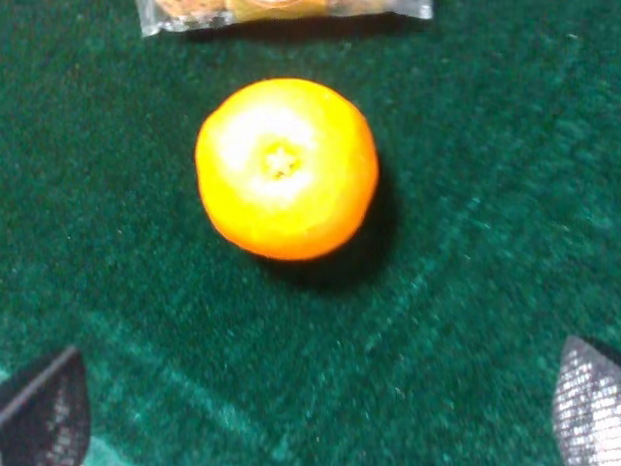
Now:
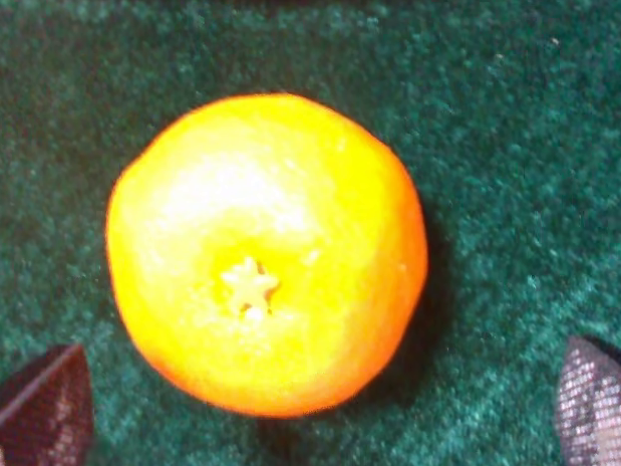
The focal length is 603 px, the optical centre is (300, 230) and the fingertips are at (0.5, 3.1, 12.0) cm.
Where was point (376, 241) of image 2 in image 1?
[348, 139]
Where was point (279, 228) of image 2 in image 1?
[297, 131]
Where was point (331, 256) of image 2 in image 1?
[325, 144]
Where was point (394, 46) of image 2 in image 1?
[355, 66]
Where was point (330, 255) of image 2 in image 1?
[324, 144]
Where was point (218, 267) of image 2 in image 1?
[264, 154]
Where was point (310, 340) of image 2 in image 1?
[314, 190]
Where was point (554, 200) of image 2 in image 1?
[452, 149]
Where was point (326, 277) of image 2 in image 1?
[322, 155]
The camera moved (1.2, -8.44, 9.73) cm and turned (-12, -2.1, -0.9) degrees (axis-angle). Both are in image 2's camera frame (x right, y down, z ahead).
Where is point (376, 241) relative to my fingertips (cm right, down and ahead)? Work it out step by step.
Match in image 1: (348, 139)
Lens distortion: small
Corrected for the turn = (348, 139) rotated by (12, 2.1, 0.9) degrees = (376, 4)
Parallax in y = 4 - 241 = -237 px
Pixels from centre = 4 - 230 = -226 px
Depth = (focal length × move down - pixels from centre × move ahead) / parallax = (603 × (-8.44) - (-226) × 9.73) / (-237) = (-5089.32 - (-2198.98)) / (-237) = -2890.34 / (-237) = 12.2 cm
Right of the camera = (x - centre x) × depth / focal length = (376 - 300) × 12.2 / 603 = 1.5 cm
Down from the camera = (y - centre y) × depth / focal length = (241 - 230) × 12.2 / 603 = 0.2 cm
Offset = (right, down, depth) - fingertips = (1.5, 0.2, 12.2) - (0.5, 3.1, 12.0) = (1.0, -2.9, 0.2) cm
Would the fingertips close on that exact spot? no
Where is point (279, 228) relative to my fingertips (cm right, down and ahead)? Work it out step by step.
Match in image 1: (297, 131)
Lens distortion: small
Corrected for the turn = (297, 131) rotated by (12, 2.1, 0.9) degrees = (322, -5)
Parallax in y = -5 - 228 = -233 px
Pixels from centre = -5 - 230 = -235 px
Depth = (focal length × move down - pixels from centre × move ahead) / parallax = (603 × (-8.44) - (-235) × 9.73) / (-233) = (-5089.32 - (-2286.55)) / (-233) = -2802.77 / (-233) = 12.0 cm
Right of the camera = (x - centre x) × depth / focal length = (279 - 300) × 12.0 / 603 = -0.4 cm
Down from the camera = (y - centre y) × depth / focal length = (228 - 230) × 12.0 / 603 = 0.0 cm
Offset = (right, down, depth) - fingertips = (-0.4, 0.0, 12.0) - (0.5, 3.1, 12.0) = (-0.9, -3.1, 0.0) cm
Would the fingertips close on that exact spot? no
